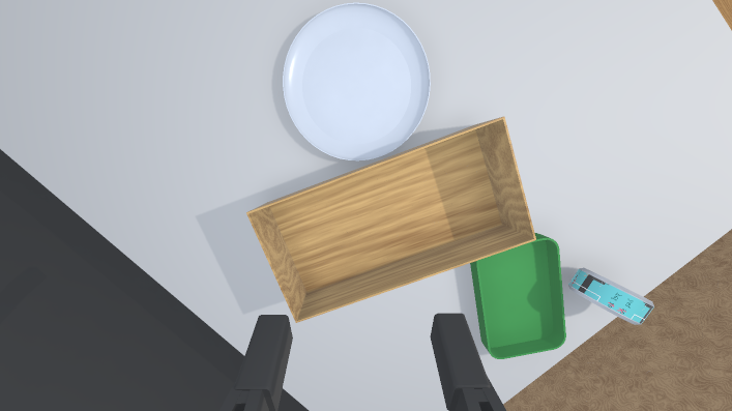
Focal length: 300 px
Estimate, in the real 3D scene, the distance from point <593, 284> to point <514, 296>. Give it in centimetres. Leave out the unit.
9.8
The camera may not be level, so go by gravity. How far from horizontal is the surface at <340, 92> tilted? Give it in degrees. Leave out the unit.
0
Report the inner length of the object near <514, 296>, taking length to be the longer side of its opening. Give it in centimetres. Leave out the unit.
16.5
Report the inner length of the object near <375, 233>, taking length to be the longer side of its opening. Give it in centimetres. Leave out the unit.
29.5
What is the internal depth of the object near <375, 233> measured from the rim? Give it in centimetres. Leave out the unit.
7.8
